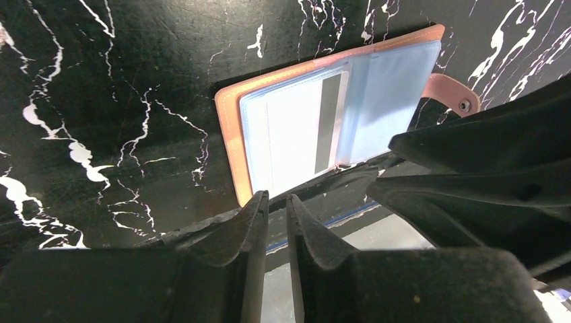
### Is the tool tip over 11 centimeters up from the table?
no

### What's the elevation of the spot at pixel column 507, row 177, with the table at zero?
approximately 10.4 centimeters

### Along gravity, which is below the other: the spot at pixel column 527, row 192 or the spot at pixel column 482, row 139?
the spot at pixel column 482, row 139

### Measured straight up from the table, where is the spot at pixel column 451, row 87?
approximately 1.8 centimeters

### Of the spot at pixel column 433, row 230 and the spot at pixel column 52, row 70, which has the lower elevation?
the spot at pixel column 52, row 70

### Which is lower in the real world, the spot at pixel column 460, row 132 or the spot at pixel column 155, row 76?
the spot at pixel column 155, row 76

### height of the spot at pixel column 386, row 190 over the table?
approximately 6.8 centimeters

